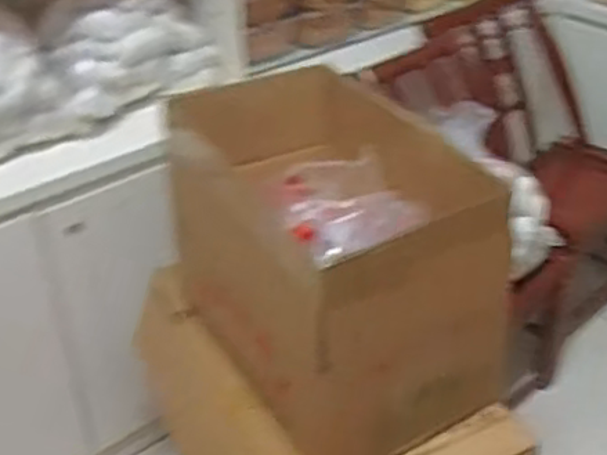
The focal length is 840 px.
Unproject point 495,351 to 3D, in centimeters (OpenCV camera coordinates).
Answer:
(25.2, 16.3, 109.4)

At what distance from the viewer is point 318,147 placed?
1188 mm

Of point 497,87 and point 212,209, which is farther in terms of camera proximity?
point 497,87

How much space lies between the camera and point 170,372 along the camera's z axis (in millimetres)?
1375

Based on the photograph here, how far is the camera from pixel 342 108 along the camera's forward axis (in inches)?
46.73

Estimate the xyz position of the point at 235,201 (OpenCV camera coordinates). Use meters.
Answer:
(-0.093, -0.037, 1.185)

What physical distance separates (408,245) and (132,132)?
2.398ft

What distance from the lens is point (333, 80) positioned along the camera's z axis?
1190mm

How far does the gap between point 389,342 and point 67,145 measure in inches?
27.87

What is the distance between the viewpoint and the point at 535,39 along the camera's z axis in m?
1.838

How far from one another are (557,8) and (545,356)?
32.07 inches

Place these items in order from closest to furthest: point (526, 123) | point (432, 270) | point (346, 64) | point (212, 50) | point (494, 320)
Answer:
1. point (432, 270)
2. point (494, 320)
3. point (212, 50)
4. point (346, 64)
5. point (526, 123)

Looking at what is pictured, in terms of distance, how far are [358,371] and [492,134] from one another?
3.238 ft

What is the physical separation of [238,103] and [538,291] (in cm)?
78.8

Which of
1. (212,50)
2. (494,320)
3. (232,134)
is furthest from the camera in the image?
(212,50)

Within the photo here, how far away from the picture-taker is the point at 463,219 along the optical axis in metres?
0.920

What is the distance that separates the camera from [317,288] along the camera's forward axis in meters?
0.859

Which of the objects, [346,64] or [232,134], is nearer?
[232,134]

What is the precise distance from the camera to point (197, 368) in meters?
1.301

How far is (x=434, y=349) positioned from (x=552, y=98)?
110.8 centimetres

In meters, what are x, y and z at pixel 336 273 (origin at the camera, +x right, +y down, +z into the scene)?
(0.035, 0.046, 0.856)

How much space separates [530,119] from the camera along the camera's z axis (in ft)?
6.319
